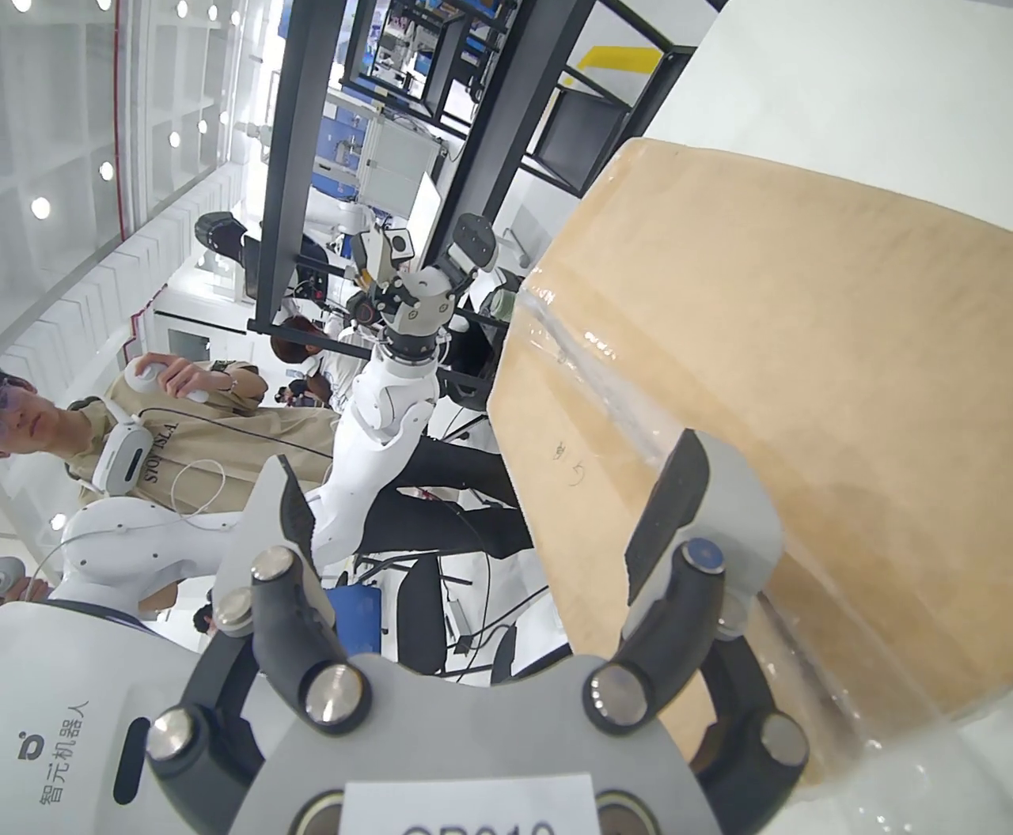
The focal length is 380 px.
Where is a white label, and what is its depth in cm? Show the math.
Location: (533, 804)
Edges: (343, 804), (595, 804)
Apparent size = 595 - 343 = 252 px
True size ~ 3.1 cm
Depth = focal length * true size / apparent size = 380 * 3.1 / 252 = 4.7 cm
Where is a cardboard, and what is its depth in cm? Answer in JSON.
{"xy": [828, 326], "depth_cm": 12.1}
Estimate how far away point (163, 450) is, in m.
0.808
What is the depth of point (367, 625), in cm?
127.3
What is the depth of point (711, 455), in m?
0.086
